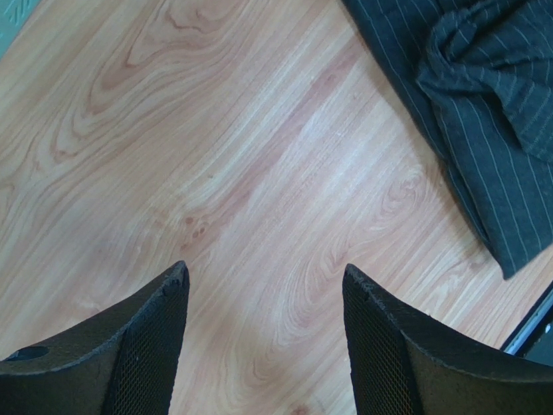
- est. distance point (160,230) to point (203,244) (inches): 1.2
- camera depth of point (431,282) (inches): 13.8
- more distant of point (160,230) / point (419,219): point (419,219)
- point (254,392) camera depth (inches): 12.9
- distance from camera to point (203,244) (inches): 12.0
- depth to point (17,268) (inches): 10.9
